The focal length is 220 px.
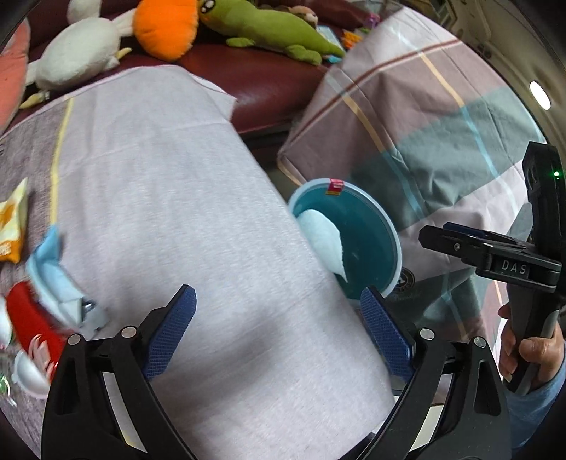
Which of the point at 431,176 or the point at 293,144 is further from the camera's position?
the point at 293,144

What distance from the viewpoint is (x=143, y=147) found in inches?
8.43

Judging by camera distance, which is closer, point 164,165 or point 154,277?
point 154,277

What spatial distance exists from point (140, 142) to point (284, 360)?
11.37 inches

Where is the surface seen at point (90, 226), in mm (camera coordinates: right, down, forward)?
(-187, -4, 157)

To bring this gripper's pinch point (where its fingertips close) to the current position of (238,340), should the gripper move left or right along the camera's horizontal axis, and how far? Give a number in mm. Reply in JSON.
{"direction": "left", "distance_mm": 32}

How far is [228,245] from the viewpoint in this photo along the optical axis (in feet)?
0.656

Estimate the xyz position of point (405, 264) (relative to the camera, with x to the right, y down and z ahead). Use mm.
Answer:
(264, 72, 390)

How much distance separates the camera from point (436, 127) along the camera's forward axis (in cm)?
28.6

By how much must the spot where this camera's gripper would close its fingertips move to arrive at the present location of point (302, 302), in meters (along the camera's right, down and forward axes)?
(0.024, 0.034, 0.066)

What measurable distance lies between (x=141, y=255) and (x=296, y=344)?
0.161 metres

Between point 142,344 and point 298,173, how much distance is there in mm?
445

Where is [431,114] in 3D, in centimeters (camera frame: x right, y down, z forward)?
(28.1, -21.0, 28.0)

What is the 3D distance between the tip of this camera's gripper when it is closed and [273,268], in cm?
7.3

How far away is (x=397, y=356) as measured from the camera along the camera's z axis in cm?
6.5

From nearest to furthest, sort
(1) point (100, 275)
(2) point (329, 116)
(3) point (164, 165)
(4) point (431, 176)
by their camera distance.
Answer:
(1) point (100, 275)
(3) point (164, 165)
(4) point (431, 176)
(2) point (329, 116)

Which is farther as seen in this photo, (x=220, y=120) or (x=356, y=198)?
(x=356, y=198)

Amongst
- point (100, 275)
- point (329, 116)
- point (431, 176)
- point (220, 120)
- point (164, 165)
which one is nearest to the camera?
point (100, 275)

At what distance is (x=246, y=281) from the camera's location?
0.620 feet

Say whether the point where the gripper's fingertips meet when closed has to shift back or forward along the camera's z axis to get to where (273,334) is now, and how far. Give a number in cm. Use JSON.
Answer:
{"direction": "forward", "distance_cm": 4.4}

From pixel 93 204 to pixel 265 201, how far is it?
191mm

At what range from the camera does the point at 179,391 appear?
0.126 metres

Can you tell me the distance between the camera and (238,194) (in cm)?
22.7

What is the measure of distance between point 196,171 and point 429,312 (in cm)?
48.5

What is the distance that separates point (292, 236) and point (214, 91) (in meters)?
0.403

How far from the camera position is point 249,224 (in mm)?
216

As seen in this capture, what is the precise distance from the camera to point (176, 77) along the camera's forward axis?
295 mm
